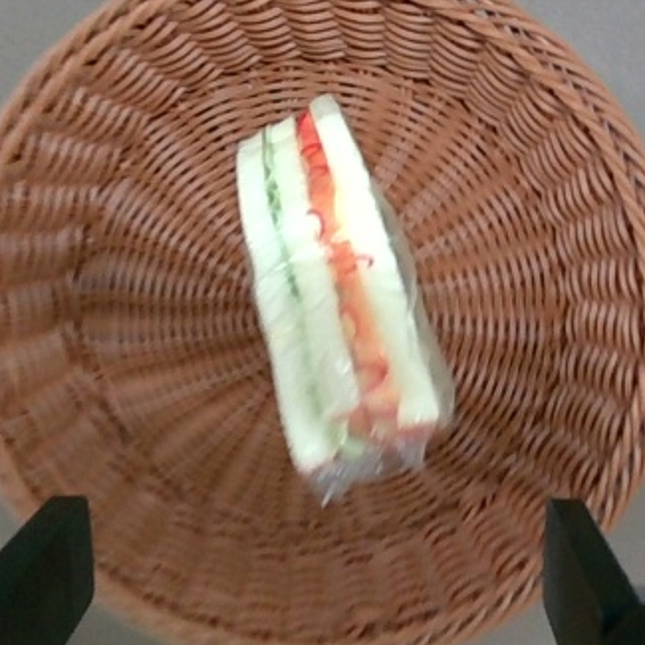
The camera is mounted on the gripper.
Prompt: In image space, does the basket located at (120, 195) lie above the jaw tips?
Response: Yes.

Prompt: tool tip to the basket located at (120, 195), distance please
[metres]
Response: 0.223m.

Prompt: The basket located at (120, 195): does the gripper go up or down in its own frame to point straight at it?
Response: Up.

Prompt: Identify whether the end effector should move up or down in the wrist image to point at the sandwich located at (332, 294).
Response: Up.

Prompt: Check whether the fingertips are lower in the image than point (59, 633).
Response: No.

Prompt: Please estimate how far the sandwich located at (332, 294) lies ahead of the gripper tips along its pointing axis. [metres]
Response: 0.096m.

